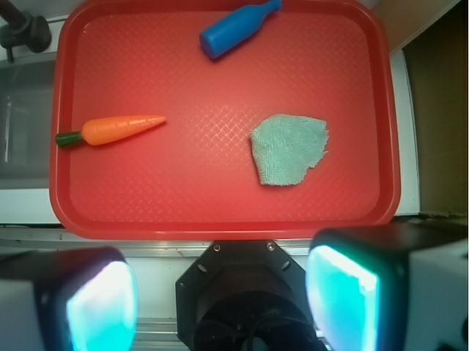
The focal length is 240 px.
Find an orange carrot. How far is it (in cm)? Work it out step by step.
Location: (116, 129)
Edges: (55, 138), (165, 122)
Span in the image = √((165 - 55)² + (138 - 122)²) = 111 px
Actual span ≈ 12.8 cm
Depth = focal length × actual span / span in the image = 240 × 12.8 / 111 = 27.7 cm
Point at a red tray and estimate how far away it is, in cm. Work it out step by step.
Location: (220, 212)
Edges: (53, 119), (395, 119)
Span in the image = 395 - 53 = 342 px
Actual span ≈ 41.6 cm
Depth = focal length × actual span / span in the image = 240 × 41.6 / 342 = 29.2 cm
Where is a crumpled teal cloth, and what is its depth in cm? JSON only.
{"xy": [289, 149], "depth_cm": 28.7}
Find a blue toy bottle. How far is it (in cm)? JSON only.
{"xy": [237, 28], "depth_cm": 28.0}
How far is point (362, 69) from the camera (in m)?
0.303
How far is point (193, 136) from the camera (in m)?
0.292
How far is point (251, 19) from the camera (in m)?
0.283
